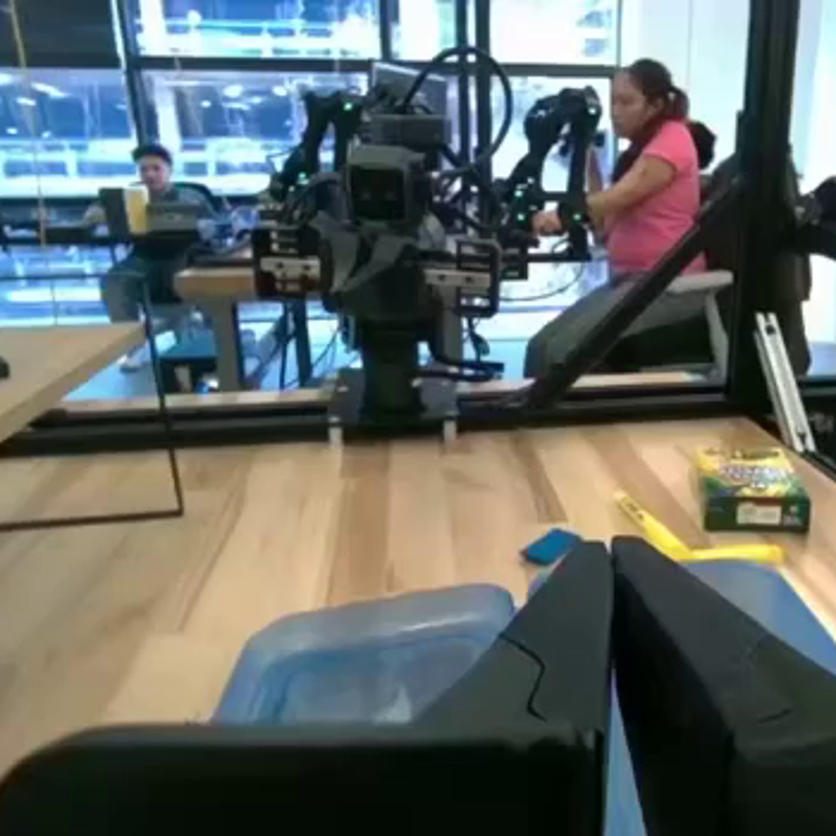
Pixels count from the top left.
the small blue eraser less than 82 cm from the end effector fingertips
yes
